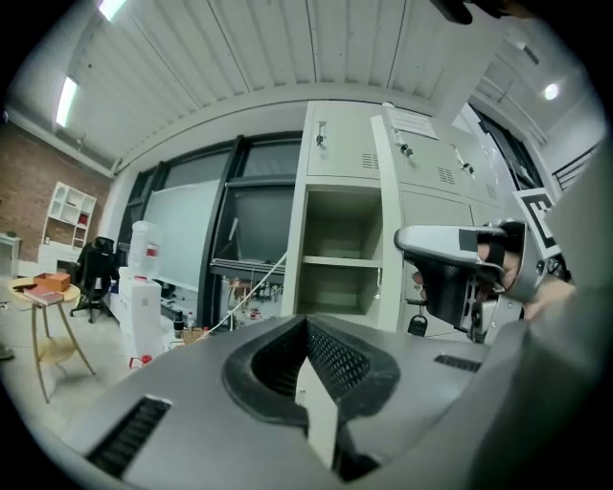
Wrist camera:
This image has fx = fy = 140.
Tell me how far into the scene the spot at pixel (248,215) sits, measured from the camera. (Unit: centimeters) Around 135.5 cm.
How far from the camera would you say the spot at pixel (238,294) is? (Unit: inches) The depth is 49.3 in.
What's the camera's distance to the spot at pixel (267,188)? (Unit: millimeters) Somewhere near 1306 mm.
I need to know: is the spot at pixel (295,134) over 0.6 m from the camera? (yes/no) yes
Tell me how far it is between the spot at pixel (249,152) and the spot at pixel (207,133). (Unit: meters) That's roughly 0.624 m.
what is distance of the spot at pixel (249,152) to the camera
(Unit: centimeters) The spot at pixel (249,152) sits about 153.0 cm away.
